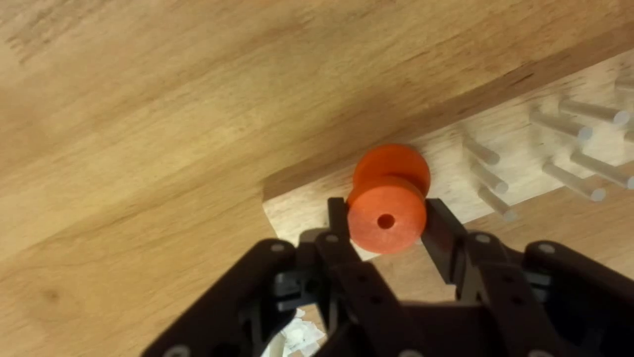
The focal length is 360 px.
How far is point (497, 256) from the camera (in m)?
0.114
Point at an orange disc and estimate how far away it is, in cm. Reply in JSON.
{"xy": [386, 201], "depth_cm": 15.4}
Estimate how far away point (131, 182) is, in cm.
19.5
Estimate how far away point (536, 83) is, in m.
0.174
